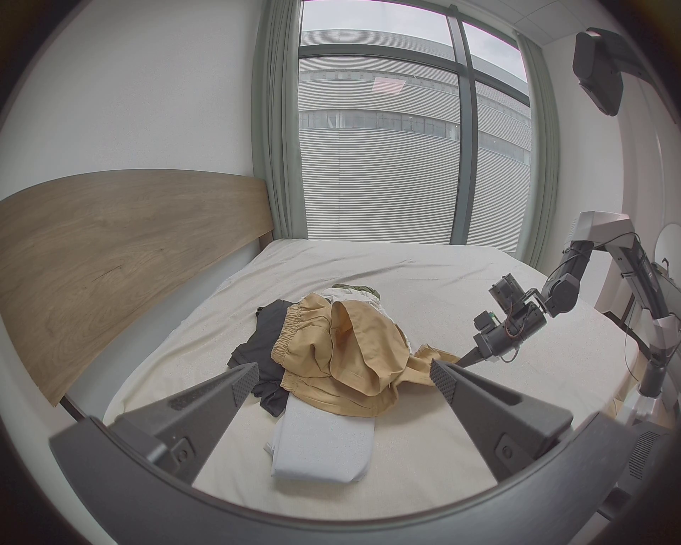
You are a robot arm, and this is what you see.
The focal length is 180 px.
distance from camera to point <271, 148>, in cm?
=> 110.1
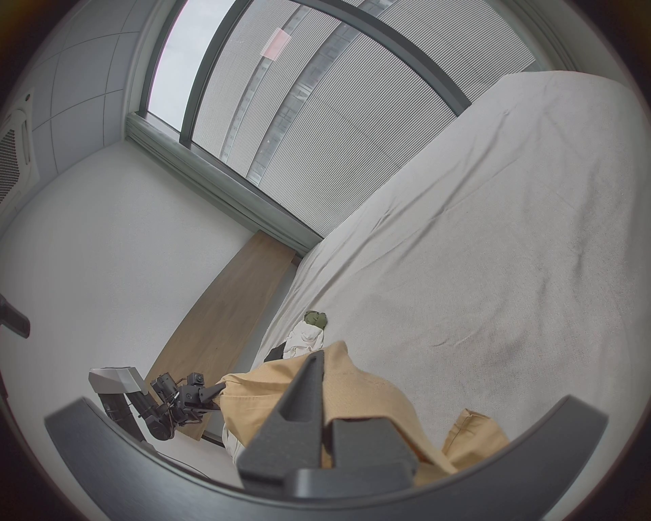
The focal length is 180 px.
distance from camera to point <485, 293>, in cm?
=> 20.1
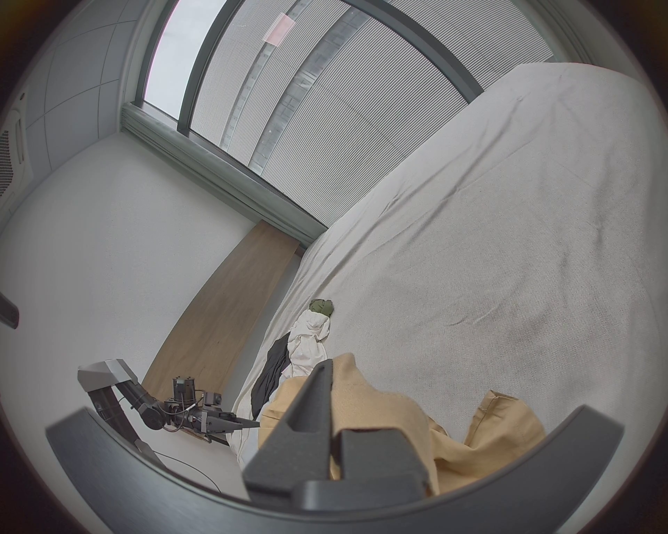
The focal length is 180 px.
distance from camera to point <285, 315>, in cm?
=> 91.1
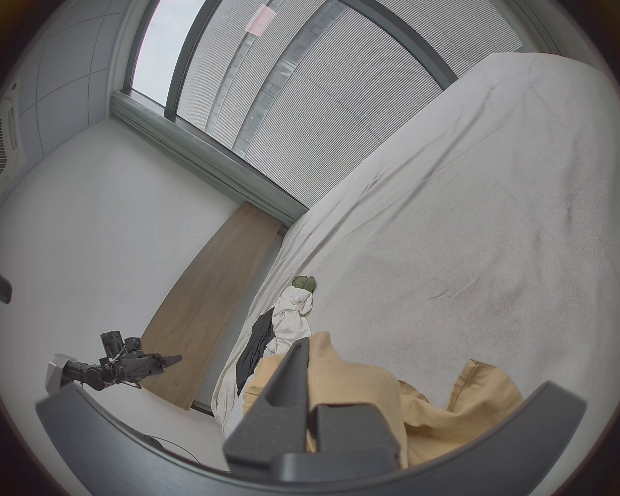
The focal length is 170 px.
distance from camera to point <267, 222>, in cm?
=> 144.4
